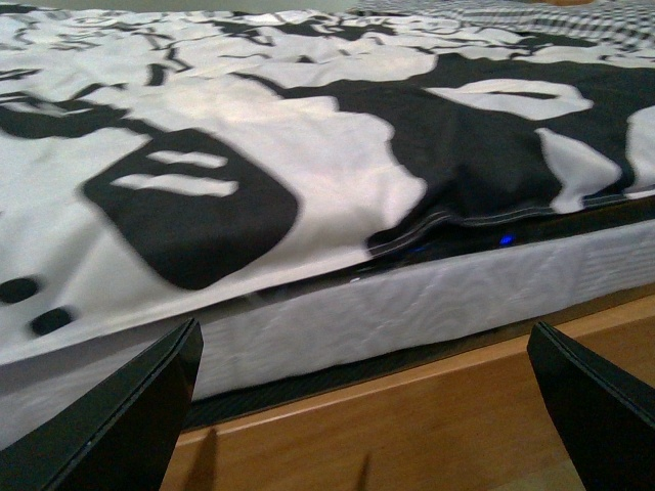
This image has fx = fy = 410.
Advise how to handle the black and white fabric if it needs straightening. Grip the edge and pull gently
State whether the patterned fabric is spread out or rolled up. spread out
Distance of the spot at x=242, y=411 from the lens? Approx. 199 mm.
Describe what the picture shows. A bed with a black and white patterned cover over a white mattress sits in a wooden frame, with two dark gripper fingers in the foreground.
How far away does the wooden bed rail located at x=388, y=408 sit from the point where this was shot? Approx. 218 mm.
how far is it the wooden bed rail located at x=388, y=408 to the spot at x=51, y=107 Approx. 278 mm.
